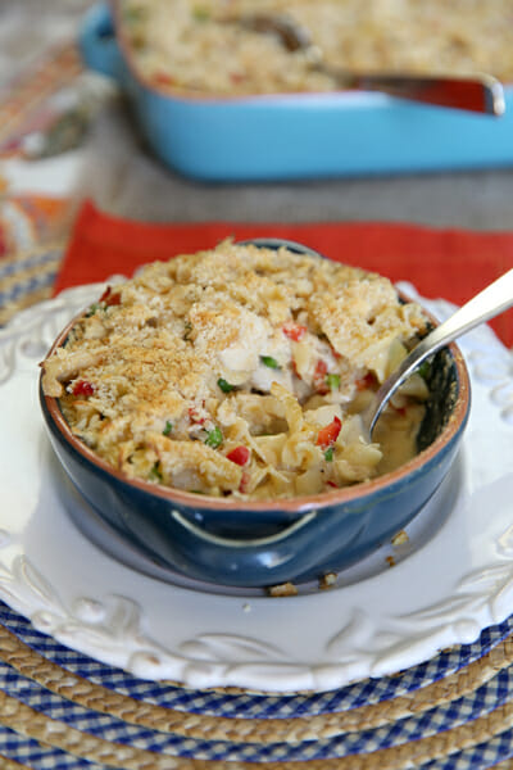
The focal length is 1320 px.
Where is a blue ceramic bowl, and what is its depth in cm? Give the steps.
Pixel: (282, 520)
Endpoints: (105, 520), (448, 470)
Span in the image = sqrt((448 - 105)^2 + (520 - 470)^2) = 347 px
True span ≈ 11.6 cm
Depth = focal length * true span / span in the image = 1320 * 11.6 / 347 = 44.1 cm
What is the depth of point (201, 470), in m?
0.447
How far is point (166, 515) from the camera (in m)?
0.434
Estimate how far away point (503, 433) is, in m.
0.524
